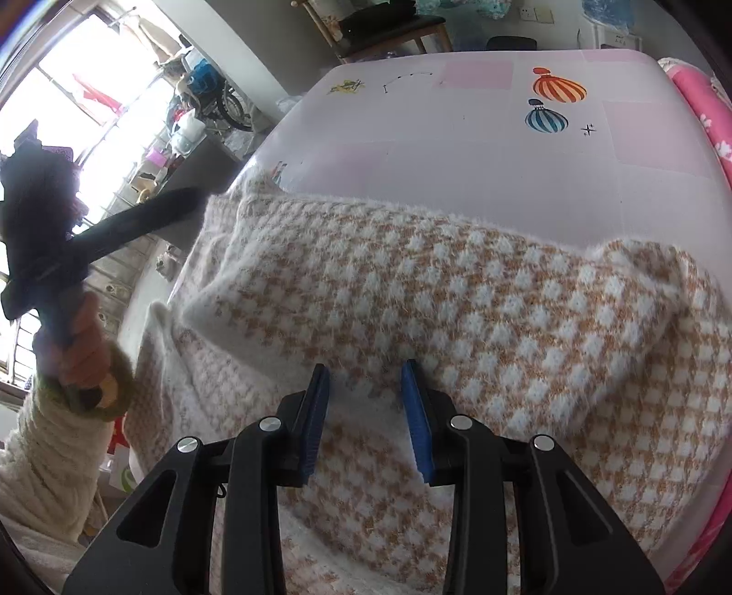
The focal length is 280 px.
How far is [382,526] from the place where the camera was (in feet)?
0.31

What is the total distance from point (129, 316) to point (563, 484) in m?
2.57

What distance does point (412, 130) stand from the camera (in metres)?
0.24

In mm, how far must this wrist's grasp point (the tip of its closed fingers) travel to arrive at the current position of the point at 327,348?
23

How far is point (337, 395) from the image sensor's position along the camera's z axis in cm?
12.2

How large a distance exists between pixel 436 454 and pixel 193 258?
280 mm

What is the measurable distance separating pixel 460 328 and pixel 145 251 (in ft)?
8.64

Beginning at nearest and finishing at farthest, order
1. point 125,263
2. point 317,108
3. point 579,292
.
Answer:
point 579,292
point 317,108
point 125,263

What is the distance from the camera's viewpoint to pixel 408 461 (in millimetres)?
103

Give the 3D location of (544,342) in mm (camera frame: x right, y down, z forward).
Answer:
(71, 15, 93)

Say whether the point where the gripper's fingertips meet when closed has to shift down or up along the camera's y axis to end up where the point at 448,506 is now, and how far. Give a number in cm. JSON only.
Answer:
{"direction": "down", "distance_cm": 4.5}

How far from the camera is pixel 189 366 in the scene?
0.611ft

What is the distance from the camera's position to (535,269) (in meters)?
0.10

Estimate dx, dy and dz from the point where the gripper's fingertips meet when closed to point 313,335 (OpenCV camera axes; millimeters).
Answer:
(-25, -21, 5)

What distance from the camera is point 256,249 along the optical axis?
17.0 centimetres

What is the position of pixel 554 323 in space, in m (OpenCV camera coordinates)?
(0.077, 0.008, 0.094)

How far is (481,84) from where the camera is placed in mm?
231

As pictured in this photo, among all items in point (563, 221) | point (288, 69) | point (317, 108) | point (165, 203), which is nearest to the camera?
point (165, 203)

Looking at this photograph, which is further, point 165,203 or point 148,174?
point 148,174

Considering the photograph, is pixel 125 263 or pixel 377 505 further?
pixel 125 263

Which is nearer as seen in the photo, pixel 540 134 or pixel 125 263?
pixel 540 134

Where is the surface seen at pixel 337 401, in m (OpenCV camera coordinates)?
(-0.011, 0.044, 0.121)

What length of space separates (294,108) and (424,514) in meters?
0.53

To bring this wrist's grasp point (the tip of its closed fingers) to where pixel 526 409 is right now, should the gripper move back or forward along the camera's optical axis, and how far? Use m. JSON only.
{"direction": "back", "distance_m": 0.041}

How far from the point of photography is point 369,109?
11.42 inches

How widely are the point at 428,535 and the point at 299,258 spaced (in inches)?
6.02

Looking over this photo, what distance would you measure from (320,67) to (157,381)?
5.458 feet
